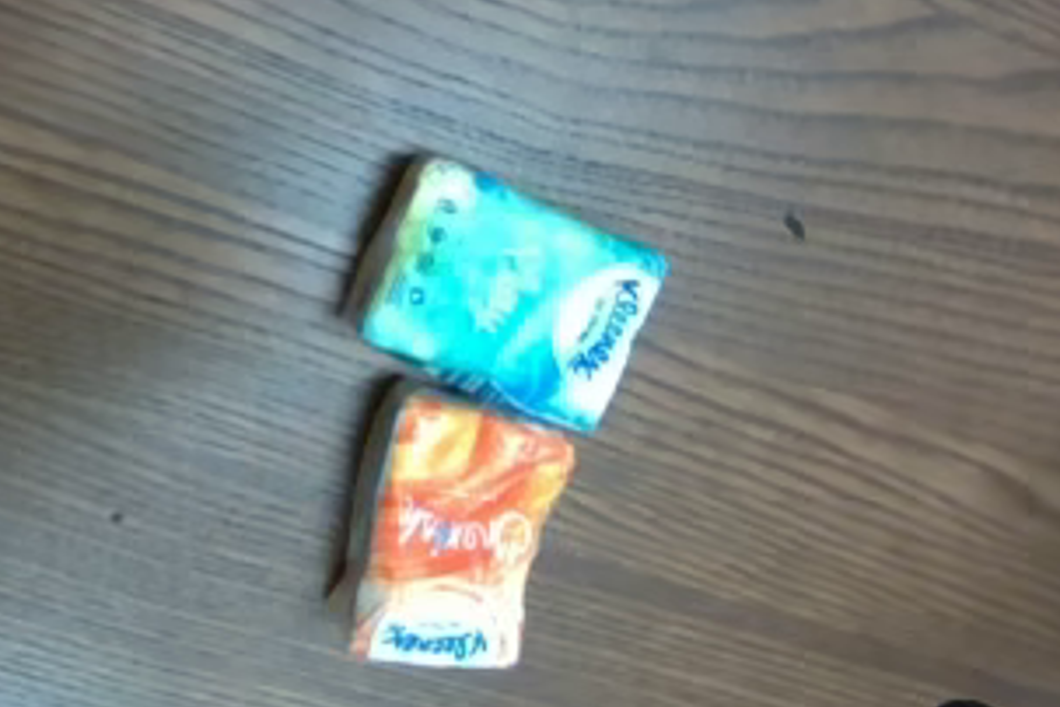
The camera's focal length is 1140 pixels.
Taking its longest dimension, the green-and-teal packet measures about 74 millimeters.
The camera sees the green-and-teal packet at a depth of 301 millimeters.
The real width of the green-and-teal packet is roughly 52 millimeters.
